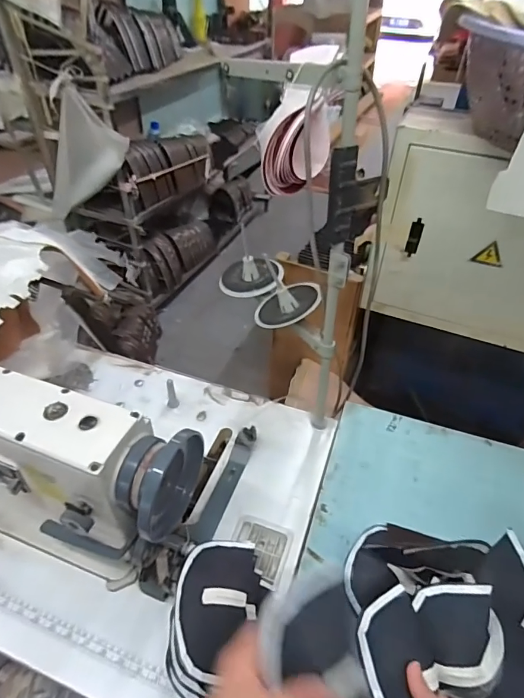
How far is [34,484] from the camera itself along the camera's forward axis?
549 millimetres

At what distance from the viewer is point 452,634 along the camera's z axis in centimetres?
45.9

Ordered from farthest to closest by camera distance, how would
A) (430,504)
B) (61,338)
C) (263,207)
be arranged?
(263,207) → (61,338) → (430,504)

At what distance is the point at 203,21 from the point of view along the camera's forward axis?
202.2 centimetres

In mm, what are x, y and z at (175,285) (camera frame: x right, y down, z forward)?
(-427, -311, 2086)

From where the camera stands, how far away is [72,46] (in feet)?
4.414

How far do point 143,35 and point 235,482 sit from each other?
170.7 cm

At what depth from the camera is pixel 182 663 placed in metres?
0.458

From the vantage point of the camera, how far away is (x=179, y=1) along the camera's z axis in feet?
6.158

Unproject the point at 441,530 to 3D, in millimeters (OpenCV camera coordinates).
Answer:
(285, 287, 671)

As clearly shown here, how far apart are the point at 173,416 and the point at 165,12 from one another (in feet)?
5.925

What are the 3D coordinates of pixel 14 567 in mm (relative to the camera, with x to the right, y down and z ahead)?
(-347, 307, 595)

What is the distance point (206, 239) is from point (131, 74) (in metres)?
0.808

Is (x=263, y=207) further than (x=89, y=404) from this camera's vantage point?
Yes

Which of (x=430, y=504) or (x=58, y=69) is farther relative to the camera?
(x=58, y=69)

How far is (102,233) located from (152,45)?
75.3 centimetres

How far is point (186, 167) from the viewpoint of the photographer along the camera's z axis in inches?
74.77

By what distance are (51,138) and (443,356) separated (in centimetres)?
155.5

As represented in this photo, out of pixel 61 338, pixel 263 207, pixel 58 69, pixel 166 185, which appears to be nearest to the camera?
pixel 61 338

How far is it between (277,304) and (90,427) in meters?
0.369

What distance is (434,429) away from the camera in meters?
0.800

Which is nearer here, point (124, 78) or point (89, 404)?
point (89, 404)

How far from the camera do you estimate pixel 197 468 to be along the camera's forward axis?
58.7cm
